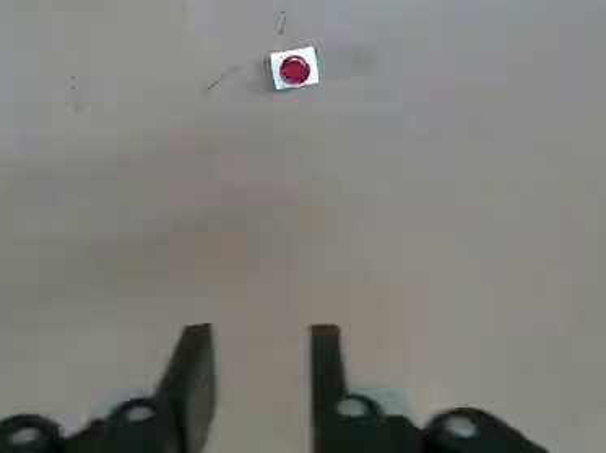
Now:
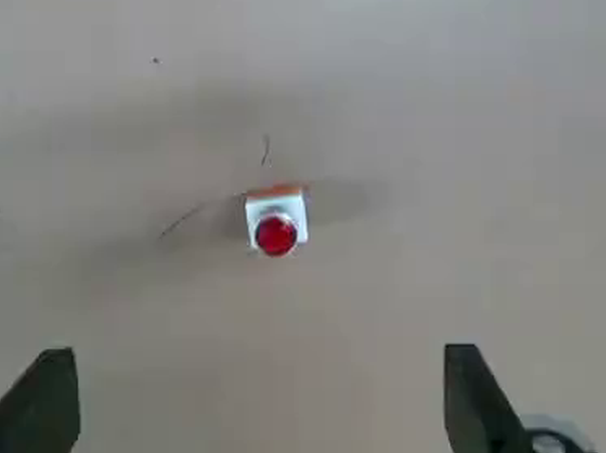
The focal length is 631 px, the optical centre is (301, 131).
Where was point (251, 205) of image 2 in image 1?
[274, 55]
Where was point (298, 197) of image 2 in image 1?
[310, 48]
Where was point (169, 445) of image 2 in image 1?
[213, 266]
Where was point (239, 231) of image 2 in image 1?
[264, 87]
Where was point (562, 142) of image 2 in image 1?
[520, 7]
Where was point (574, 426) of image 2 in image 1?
[538, 242]
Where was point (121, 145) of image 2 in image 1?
[168, 19]
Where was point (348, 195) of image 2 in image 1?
[350, 55]
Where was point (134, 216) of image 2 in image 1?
[180, 77]
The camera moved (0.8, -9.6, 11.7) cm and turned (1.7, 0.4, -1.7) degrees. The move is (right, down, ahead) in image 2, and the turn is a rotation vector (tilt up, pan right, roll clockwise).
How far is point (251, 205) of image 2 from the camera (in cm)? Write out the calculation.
Match in image 1: (274, 55)
Lens distortion: small
Corrected for the turn = (274, 55) rotated by (-1.7, -0.4, 1.7) degrees = (272, 73)
Disparity in y = 73 - 205 = -132 px
Pixels from centre = 73 - 131 = -58 px
Depth = (focal length × move down - pixels from centre × move ahead) / disparity = (631 × (-9.6) - (-58) × 11.7) / (-132) = (-6057.6 - (-678.6)) / (-132) = -5379 / (-132) = 40.8 cm
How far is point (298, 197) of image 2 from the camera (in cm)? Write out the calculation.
Match in image 1: (310, 48)
Lens distortion: small
Corrected for the turn = (310, 48) rotated by (-1.7, -0.4, 1.7) degrees = (308, 67)
Disparity in y = 67 - 197 = -130 px
Pixels from centre = 67 - 131 = -64 px
Depth = (focal length × move down - pixels from centre × move ahead) / disparity = (631 × (-9.6) - (-64) × 11.7) / (-130) = (-6057.6 - (-748.8)) / (-130) = -5308.8 / (-130) = 40.8 cm
